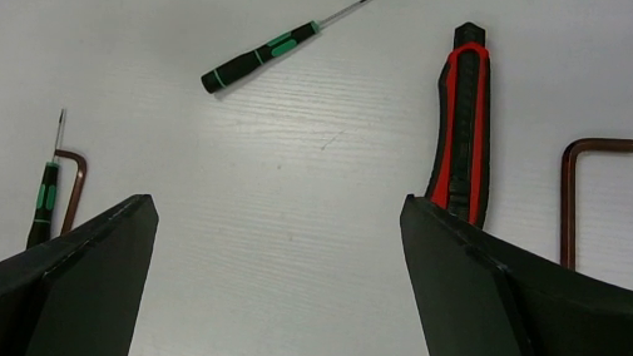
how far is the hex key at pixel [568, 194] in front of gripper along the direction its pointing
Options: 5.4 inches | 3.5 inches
3.5 inches
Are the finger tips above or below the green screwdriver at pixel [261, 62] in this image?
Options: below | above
below
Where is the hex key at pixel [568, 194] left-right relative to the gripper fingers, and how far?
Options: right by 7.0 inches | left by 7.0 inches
right by 7.0 inches
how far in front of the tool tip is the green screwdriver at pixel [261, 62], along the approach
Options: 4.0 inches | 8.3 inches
8.3 inches
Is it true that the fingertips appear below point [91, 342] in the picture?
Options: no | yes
no
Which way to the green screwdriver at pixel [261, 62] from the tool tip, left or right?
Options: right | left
left
